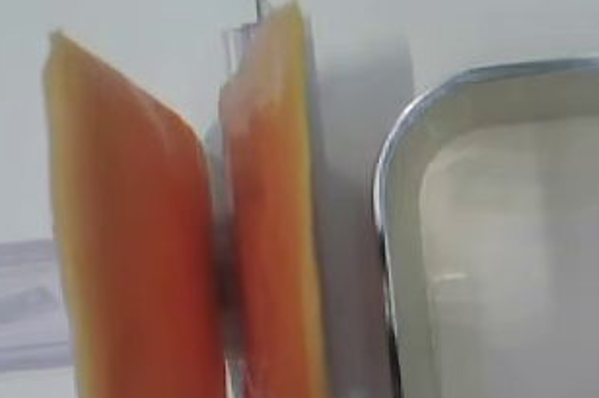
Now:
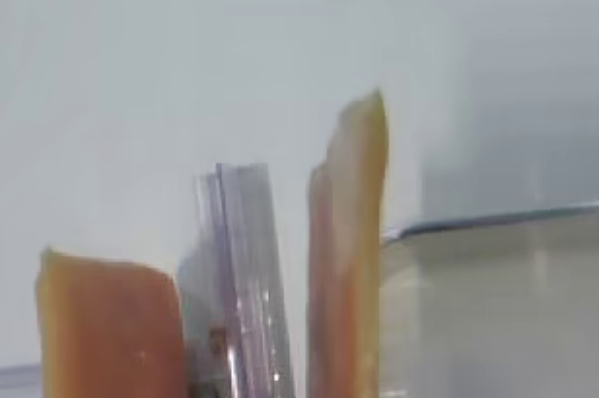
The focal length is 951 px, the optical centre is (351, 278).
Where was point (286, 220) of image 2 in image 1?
[329, 77]
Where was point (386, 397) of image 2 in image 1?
[437, 281]
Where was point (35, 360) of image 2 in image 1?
[44, 234]
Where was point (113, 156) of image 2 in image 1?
[134, 2]
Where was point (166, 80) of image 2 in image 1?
out of view
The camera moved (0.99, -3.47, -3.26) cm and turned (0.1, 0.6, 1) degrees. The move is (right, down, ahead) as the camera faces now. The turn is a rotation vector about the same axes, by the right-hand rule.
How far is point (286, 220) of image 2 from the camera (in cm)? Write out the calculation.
In image 1: (329, 77)
Lens distortion: small
Corrected for the turn = (329, 77) rotated by (-0.1, -0.6, -1) degrees = (316, 79)
Disparity in y = 79 - 220 = -141 px
Pixels from centre = 79 - 278 = -199 px
Depth = (focal length * move down - pixels from centre * move ahead) / disparity = (951 * (-3.47) - (-199) * (-3.26)) / (-141) = (-3299.97 - 648.74) / (-141) = -3948.71 / (-141) = 28.0 cm
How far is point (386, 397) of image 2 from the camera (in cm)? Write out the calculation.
In image 1: (437, 281)
Lens distortion: small
Corrected for the turn = (437, 281) rotated by (-0.1, -0.6, -1) degrees = (427, 281)
Disparity in y = 281 - 397 = -116 px
Pixels from centre = 281 - 278 = 3 px
Depth = (focal length * move down - pixels from centre * move ahead) / disparity = (951 * (-3.47) - 3 * (-3.26)) / (-116) = (-3299.97 - (-9.78)) / (-116) = -3290.19 / (-116) = 28.4 cm
